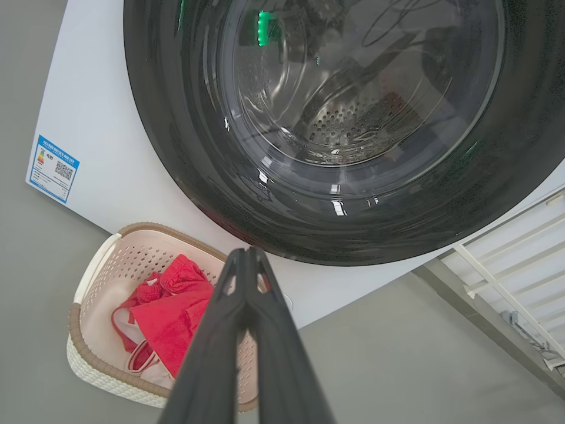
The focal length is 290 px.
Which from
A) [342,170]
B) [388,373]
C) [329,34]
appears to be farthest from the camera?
[388,373]

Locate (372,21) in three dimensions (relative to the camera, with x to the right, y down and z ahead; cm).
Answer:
(8.6, -18.2, 27.5)

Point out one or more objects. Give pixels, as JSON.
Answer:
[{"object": "white railing", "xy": [543, 252]}]

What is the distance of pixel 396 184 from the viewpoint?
35.8 cm

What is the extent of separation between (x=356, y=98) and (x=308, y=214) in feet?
0.483

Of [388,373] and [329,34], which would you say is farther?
[388,373]

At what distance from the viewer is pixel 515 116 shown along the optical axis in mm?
288

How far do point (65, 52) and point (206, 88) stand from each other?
6.36 inches

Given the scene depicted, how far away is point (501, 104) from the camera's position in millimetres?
287

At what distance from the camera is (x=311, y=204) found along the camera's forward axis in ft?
1.230

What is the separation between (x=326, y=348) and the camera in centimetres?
67.2

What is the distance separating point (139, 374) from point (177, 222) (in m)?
0.216

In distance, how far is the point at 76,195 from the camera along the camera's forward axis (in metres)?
0.411

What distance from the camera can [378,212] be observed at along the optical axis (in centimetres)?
36.5

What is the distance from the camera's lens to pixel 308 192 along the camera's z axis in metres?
0.383

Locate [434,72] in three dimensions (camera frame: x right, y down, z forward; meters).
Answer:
(0.152, -0.140, 0.295)

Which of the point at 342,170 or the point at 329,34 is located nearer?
the point at 329,34

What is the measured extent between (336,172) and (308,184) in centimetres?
3.9
